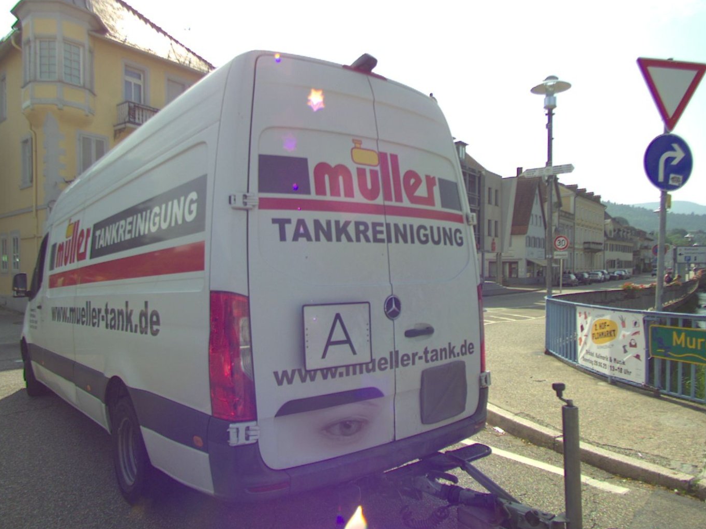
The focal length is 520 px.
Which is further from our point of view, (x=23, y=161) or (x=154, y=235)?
(x=23, y=161)

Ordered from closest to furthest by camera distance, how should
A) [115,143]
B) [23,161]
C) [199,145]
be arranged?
[199,145] → [115,143] → [23,161]

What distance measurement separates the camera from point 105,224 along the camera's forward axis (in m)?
3.65

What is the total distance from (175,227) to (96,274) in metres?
1.51

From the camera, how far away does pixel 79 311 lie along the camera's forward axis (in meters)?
4.08

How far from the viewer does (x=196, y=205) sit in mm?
2514

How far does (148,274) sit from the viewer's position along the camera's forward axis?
2.94 m

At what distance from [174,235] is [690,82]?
2299 mm

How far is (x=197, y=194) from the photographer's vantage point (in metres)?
2.29

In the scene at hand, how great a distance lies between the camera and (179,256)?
8.62 ft

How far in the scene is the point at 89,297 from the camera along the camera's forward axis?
12.8 ft

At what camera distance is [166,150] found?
2.96 metres

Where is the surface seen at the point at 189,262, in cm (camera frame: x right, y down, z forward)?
(-85, -1, 260)

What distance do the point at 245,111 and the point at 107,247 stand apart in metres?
1.88

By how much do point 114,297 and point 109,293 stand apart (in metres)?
0.07

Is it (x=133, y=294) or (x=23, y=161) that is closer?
(x=133, y=294)

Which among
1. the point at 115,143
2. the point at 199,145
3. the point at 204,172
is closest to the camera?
the point at 204,172

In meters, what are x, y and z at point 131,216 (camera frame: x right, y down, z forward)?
(-1.44, -0.30, 3.22)

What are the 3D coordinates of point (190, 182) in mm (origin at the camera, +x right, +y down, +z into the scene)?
(-867, -422, 2659)

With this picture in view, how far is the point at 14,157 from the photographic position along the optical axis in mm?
19780

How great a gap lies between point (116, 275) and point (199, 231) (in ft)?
5.15

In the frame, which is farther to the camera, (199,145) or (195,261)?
(199,145)

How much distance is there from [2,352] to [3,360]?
1.49m
